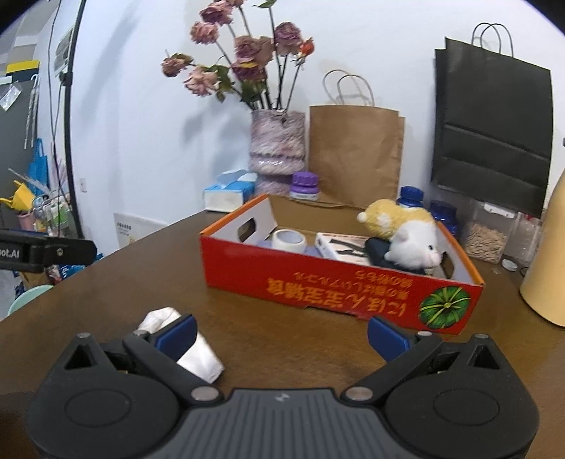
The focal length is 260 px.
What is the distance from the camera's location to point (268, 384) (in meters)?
0.201

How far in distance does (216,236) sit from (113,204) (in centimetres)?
108.1

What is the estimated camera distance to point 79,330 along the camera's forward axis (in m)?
0.225

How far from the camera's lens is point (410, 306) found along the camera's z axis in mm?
252

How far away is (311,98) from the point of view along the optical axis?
1.841 feet

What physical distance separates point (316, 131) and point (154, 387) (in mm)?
593

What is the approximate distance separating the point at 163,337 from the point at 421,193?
560 millimetres

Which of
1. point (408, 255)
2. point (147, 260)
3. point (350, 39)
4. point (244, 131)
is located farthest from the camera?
point (244, 131)

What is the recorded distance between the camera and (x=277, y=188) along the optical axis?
0.581 meters

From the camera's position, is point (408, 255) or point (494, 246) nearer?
point (408, 255)

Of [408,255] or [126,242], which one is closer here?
[408,255]

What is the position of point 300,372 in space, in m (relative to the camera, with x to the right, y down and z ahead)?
(0.015, 0.103, 0.214)

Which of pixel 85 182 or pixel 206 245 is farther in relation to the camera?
pixel 85 182

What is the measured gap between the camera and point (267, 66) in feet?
1.659

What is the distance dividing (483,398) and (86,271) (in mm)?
472

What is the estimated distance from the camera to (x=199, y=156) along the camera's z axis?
76.7 cm

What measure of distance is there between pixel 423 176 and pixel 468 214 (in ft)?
0.461

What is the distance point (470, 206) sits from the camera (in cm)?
43.3

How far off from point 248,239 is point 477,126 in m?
0.474

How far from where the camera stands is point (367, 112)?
0.465 meters

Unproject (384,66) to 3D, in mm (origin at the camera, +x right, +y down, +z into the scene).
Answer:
(233, -433, 456)

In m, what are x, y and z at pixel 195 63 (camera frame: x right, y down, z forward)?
(-0.279, -0.606, 0.633)

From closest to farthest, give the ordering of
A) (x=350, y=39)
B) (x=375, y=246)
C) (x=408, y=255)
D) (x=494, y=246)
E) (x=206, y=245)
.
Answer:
(x=408, y=255), (x=206, y=245), (x=375, y=246), (x=494, y=246), (x=350, y=39)
